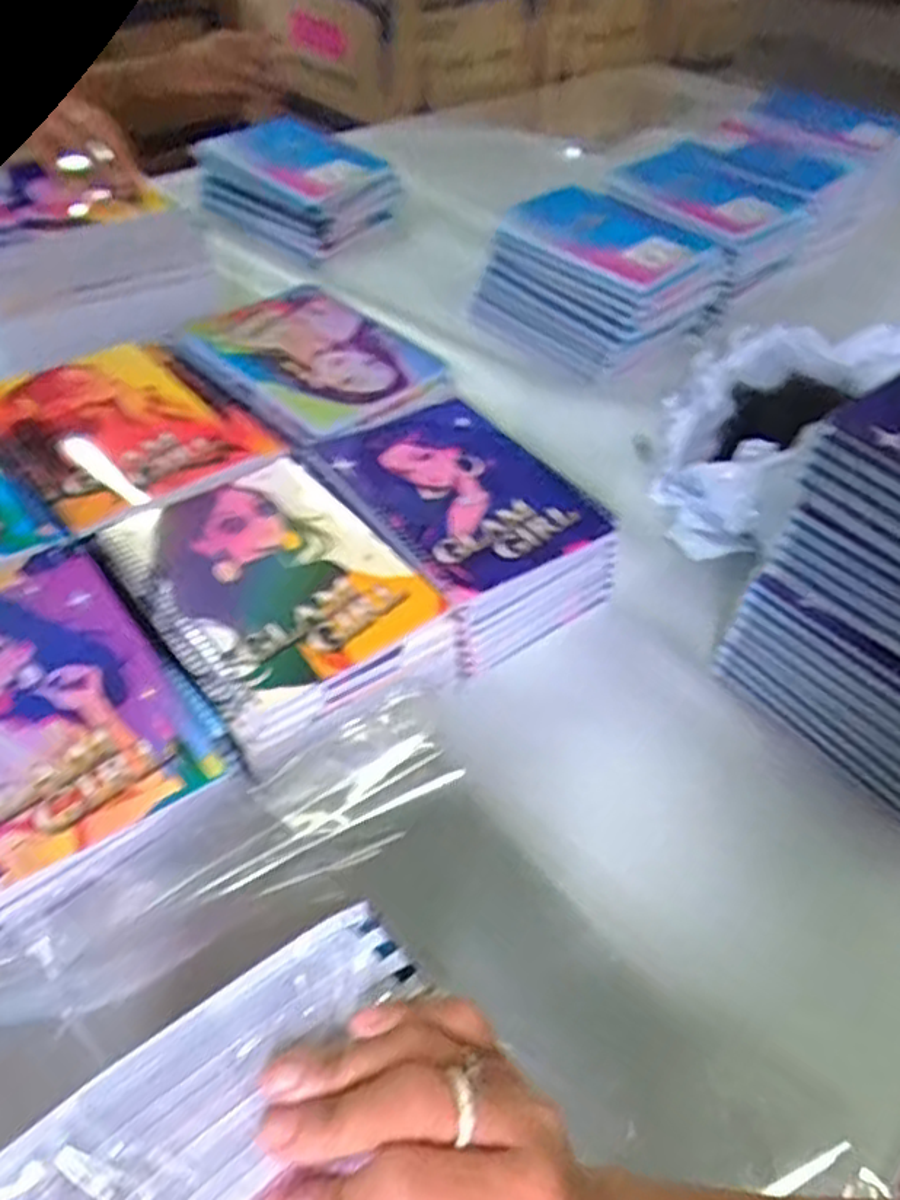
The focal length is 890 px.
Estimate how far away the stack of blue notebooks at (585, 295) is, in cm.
98.4
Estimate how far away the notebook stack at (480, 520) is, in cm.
69.3
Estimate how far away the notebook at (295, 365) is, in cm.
78.2
